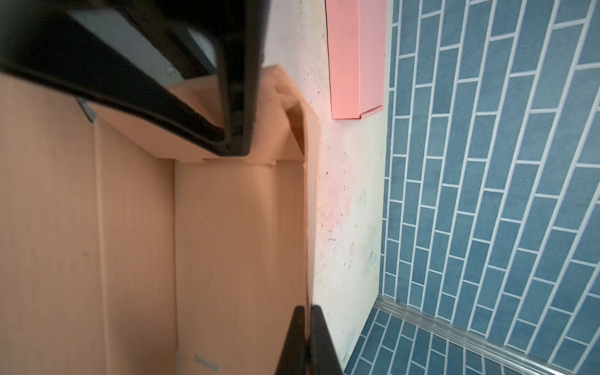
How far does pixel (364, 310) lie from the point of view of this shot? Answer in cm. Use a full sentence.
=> The distance between the camera and pixel (364, 310) comes out to 60.7 centimeters.
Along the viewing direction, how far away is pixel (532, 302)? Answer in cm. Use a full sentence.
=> Pixel (532, 302) sits 51.3 centimeters from the camera.
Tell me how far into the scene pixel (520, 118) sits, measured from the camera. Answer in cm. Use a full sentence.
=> Pixel (520, 118) is at a depth of 41.8 centimeters.
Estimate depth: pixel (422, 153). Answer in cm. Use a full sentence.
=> Pixel (422, 153) appears at a camera distance of 54.0 centimeters.
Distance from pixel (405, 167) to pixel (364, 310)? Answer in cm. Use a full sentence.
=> A string stretched from pixel (364, 310) to pixel (405, 167) would measure 39.4 centimeters.
